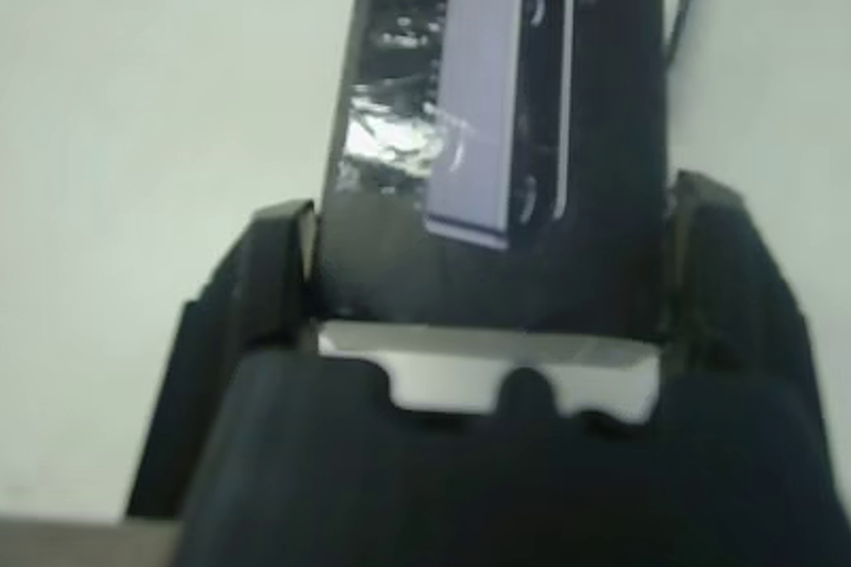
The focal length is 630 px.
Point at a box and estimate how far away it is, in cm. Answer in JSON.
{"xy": [493, 200], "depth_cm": 9.8}
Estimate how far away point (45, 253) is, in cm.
18.8
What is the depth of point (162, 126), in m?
0.21
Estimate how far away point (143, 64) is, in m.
0.22
